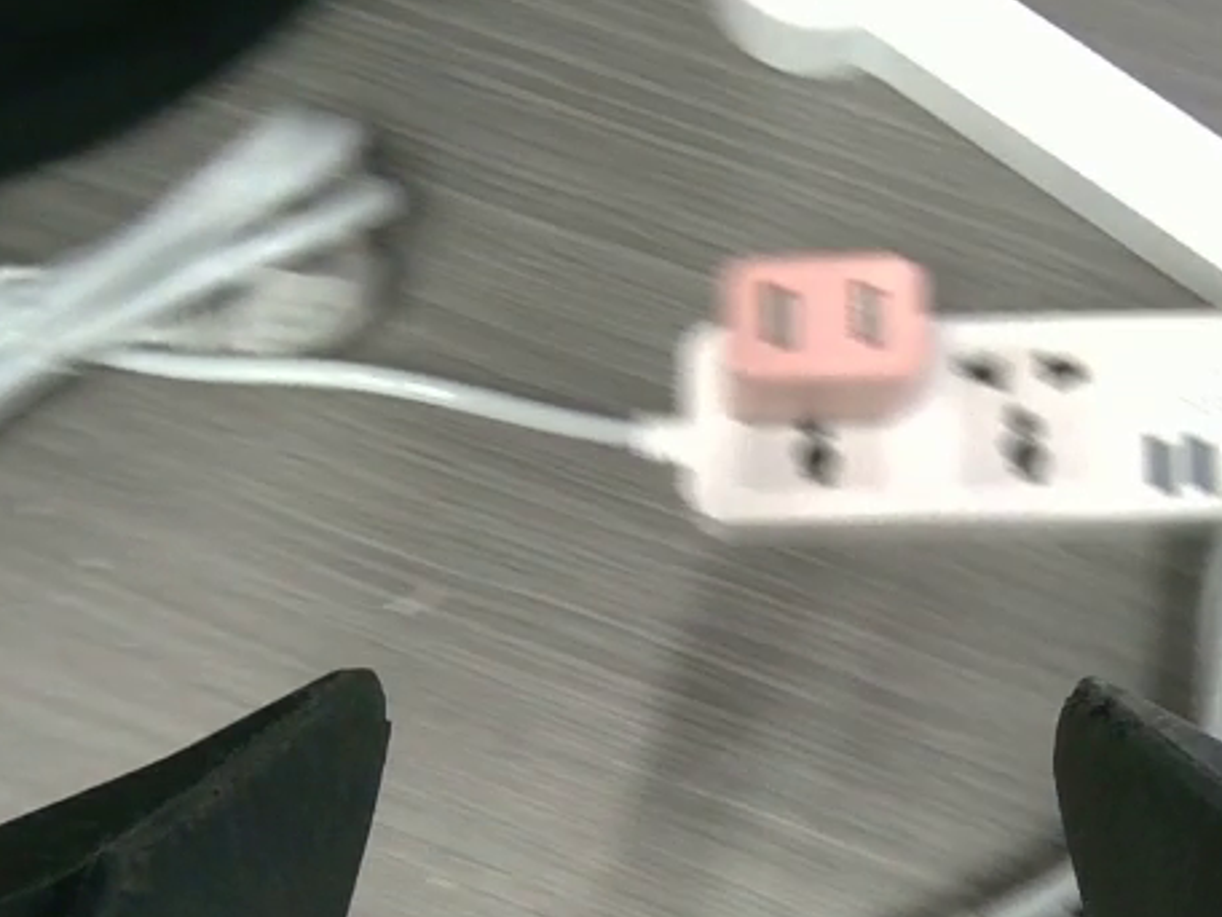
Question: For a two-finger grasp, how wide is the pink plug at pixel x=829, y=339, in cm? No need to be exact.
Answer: 4 cm

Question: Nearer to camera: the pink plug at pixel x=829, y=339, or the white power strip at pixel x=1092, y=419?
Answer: the pink plug

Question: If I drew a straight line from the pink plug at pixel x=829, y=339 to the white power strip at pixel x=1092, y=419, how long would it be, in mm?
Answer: 80 mm

